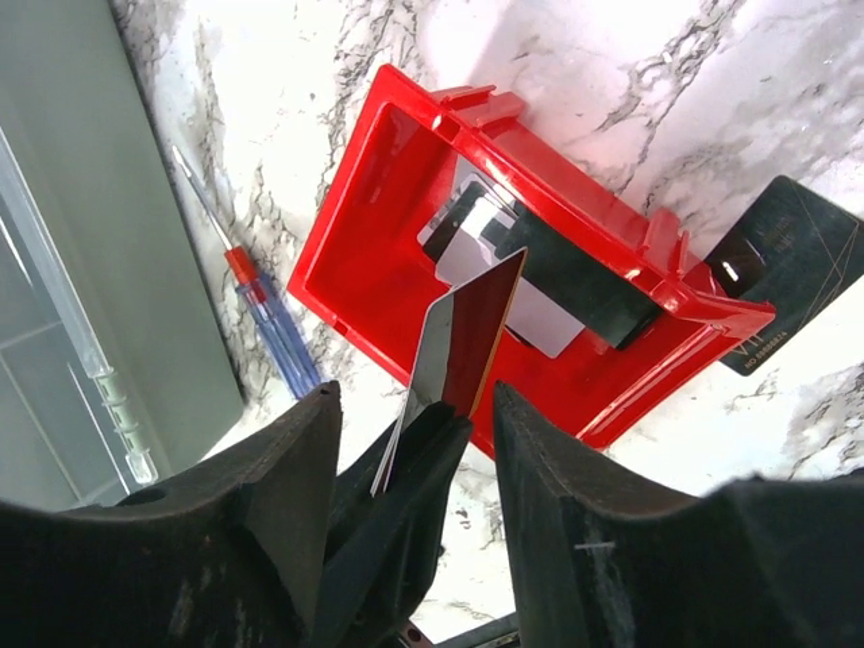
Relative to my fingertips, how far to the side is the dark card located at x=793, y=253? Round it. right 6 inches
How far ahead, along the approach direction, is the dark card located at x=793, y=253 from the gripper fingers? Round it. about 4 inches
